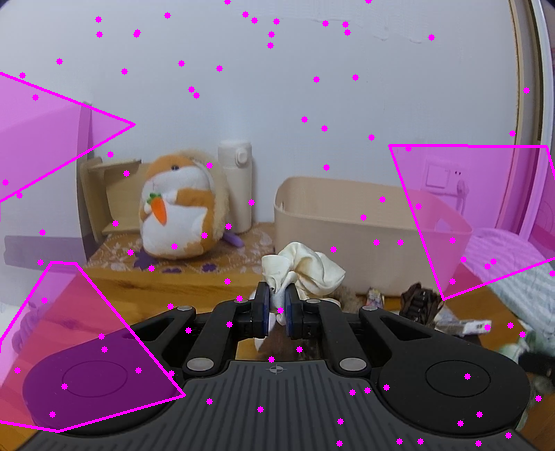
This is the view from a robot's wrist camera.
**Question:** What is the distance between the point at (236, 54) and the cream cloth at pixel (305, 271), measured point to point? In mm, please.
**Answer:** 470 mm.

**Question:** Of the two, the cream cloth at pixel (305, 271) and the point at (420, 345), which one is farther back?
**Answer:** The cream cloth at pixel (305, 271).

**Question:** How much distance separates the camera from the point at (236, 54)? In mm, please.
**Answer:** 430 mm.

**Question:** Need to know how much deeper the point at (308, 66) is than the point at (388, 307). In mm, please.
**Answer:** 119 mm.

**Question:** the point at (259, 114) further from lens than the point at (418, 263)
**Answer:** Yes.

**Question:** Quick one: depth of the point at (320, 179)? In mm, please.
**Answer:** 481 mm.

